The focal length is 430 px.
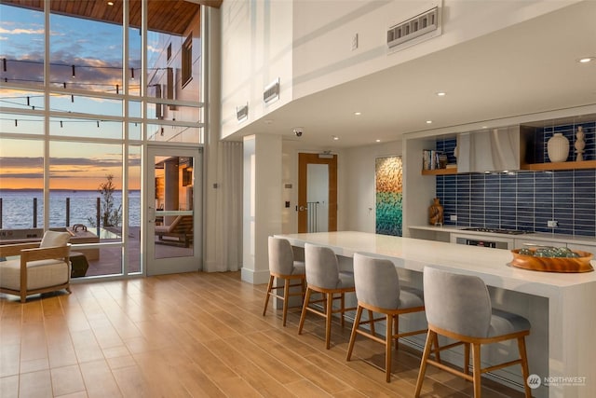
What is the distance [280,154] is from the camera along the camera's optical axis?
677 centimetres

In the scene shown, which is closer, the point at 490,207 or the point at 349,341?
the point at 349,341

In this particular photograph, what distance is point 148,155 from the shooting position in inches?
286

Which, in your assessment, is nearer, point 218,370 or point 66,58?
point 218,370

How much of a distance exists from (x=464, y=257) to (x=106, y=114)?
597 centimetres

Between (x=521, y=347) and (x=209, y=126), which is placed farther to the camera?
(x=209, y=126)

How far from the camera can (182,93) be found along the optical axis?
771cm

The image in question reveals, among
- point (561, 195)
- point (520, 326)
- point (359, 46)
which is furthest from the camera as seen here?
point (561, 195)

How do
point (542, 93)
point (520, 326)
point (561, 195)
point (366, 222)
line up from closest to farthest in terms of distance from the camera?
point (520, 326) → point (542, 93) → point (561, 195) → point (366, 222)

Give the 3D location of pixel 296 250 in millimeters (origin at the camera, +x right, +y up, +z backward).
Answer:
(-17, -630, -5285)

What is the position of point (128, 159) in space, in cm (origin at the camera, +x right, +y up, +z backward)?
(-281, 65, -711)

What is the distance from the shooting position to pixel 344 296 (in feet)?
14.2

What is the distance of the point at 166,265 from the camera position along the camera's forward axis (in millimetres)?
7434

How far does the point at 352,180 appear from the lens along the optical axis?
8898mm

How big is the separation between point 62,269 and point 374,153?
560 cm

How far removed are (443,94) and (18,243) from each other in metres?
6.24

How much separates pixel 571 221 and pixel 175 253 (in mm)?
5994

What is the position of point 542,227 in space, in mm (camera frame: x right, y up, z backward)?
(3139, -371, -5516)

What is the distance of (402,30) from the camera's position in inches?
114

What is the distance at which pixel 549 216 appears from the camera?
5.44 m

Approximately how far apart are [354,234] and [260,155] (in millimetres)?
2152

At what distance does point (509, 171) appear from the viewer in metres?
5.81

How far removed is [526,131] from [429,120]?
1.20 meters
